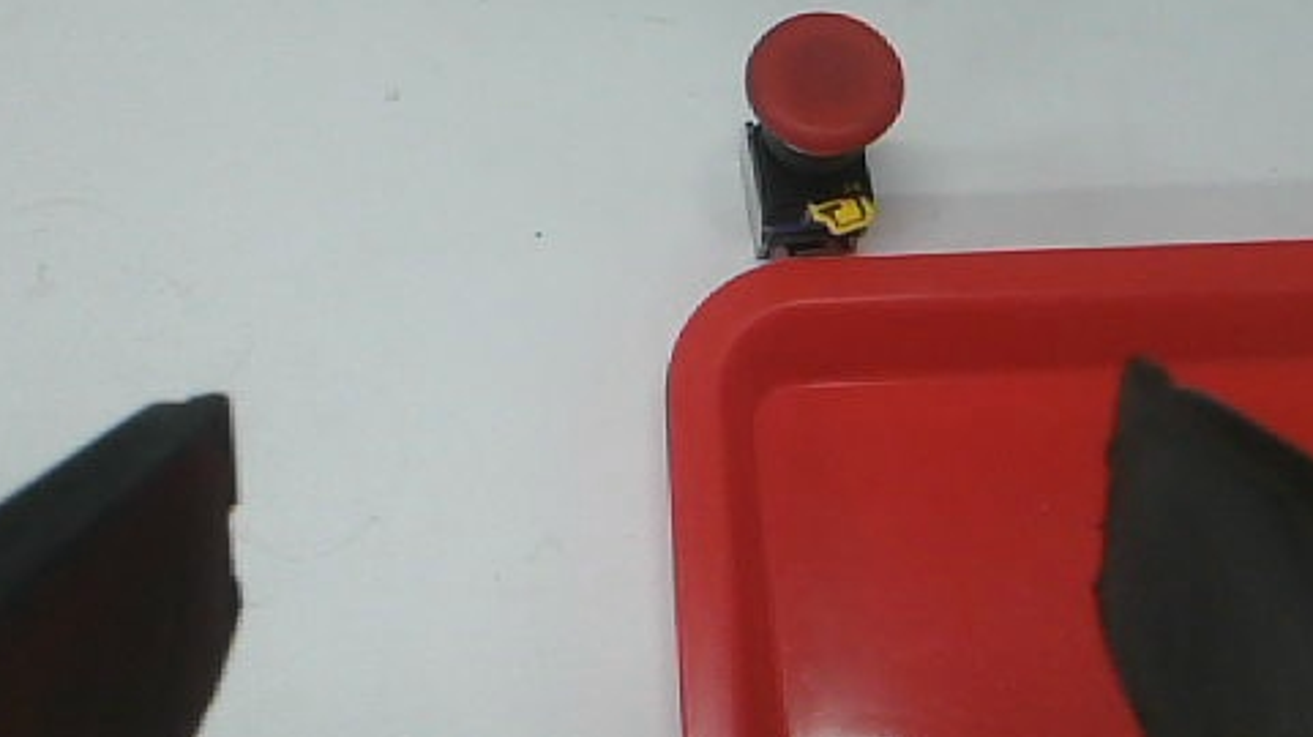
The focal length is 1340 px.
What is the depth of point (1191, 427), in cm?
9.6
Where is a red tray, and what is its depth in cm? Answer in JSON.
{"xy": [904, 708], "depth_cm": 32.5}
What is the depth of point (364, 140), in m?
0.395
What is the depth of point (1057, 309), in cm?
34.5
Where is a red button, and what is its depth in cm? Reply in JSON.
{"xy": [820, 75], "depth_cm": 32.2}
